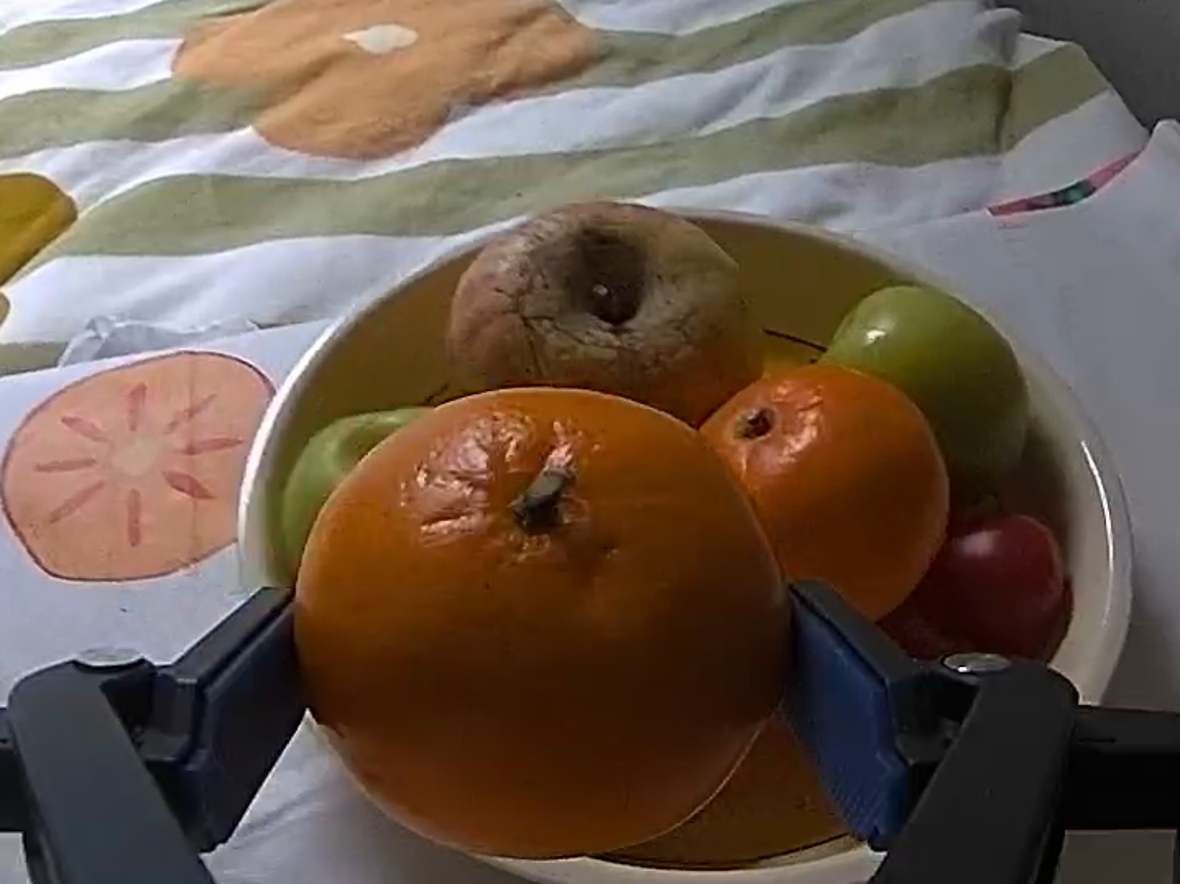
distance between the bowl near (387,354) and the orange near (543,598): 19.5 centimeters.
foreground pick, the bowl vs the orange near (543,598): The orange.
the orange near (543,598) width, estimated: 5.3 centimeters.
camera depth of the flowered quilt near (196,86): 81.4 centimeters.
